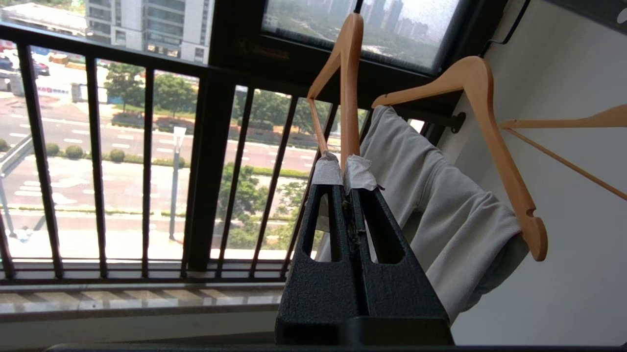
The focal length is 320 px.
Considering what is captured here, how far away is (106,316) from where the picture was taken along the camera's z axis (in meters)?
1.224

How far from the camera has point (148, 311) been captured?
1.279 metres

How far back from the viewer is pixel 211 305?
137.7 cm

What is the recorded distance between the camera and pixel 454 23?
0.977 metres

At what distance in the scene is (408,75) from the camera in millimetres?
1032

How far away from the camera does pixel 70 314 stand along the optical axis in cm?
118.1

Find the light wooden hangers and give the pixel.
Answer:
(490, 136)

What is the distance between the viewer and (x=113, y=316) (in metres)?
1.233

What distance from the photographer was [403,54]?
1.015 m
